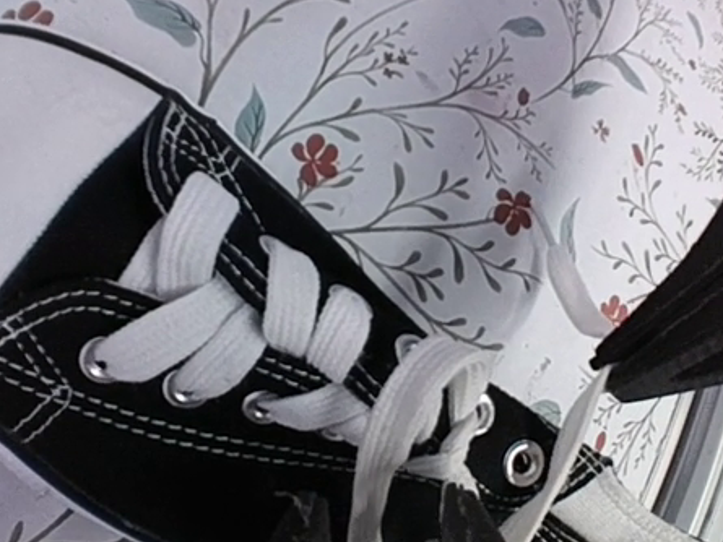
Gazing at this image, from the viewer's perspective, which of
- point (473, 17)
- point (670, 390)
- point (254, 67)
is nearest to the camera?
point (670, 390)

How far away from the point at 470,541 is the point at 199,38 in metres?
0.15

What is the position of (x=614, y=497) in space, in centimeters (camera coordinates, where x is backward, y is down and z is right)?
(-12.9, 6.2, 6.7)

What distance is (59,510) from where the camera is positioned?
0.12 meters

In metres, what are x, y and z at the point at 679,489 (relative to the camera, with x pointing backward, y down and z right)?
(-0.215, 0.104, 0.146)

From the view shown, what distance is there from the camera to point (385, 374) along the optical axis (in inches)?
4.05

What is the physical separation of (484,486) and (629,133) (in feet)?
0.61

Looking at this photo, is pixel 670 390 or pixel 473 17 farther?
pixel 473 17

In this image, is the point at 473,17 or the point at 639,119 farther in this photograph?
the point at 639,119

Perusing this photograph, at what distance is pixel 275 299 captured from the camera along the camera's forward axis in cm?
9.6

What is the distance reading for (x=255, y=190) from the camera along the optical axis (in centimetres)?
11.6

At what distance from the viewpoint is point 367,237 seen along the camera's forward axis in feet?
0.54

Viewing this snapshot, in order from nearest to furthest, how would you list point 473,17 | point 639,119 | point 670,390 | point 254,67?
1. point 670,390
2. point 254,67
3. point 473,17
4. point 639,119

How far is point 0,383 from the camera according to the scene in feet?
0.29

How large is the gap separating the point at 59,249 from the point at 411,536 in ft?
0.28

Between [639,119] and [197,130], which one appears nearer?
[197,130]

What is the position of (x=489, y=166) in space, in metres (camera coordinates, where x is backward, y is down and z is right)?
(-0.187, -0.036, 0.045)

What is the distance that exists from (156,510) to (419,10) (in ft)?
0.58

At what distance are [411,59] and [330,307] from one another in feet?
0.38

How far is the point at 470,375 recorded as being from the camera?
0.10 metres

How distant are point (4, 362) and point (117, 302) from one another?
0.085 ft

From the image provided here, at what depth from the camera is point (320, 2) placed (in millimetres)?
169

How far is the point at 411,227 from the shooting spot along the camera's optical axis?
171 mm
